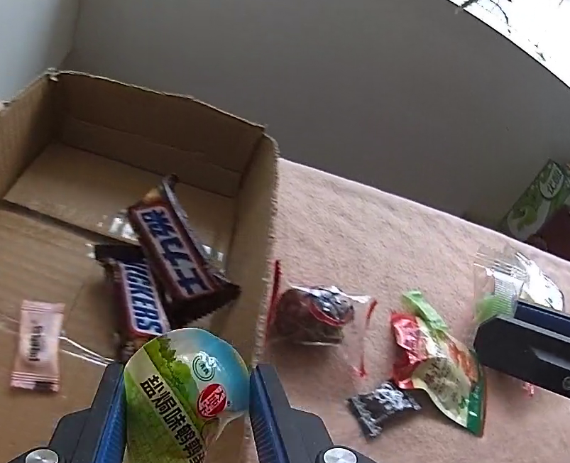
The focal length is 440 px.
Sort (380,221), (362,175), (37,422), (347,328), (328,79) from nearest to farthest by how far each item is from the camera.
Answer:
(37,422) → (347,328) → (380,221) → (328,79) → (362,175)

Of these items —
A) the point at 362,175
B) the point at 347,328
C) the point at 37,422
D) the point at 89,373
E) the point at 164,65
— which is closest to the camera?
the point at 37,422

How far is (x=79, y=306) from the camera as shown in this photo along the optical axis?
207mm

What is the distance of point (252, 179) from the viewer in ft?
0.977

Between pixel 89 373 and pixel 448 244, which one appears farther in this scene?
pixel 448 244

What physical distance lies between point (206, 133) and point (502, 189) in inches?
37.82

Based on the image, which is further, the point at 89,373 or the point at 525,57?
the point at 525,57

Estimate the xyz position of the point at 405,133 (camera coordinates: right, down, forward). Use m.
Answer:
(0.259, -0.204, 0.883)

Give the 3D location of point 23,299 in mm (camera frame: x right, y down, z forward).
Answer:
(-134, 34, 195)

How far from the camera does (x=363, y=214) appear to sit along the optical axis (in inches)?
15.05

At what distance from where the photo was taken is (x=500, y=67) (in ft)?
2.584

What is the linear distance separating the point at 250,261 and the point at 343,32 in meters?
0.626

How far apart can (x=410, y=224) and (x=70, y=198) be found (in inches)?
11.76

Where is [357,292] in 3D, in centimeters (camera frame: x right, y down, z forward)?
(5.3, 4.3, 31.0)

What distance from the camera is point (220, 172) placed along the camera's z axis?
0.309 meters

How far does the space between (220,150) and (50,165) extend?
0.394 ft

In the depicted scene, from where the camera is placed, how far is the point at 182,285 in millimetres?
213

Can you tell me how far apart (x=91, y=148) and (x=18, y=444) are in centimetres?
21.6

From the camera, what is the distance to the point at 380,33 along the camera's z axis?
2.377 ft

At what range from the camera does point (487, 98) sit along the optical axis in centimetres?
83.6

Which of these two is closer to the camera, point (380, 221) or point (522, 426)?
point (522, 426)

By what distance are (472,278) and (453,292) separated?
4.5cm

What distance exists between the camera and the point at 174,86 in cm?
74.5
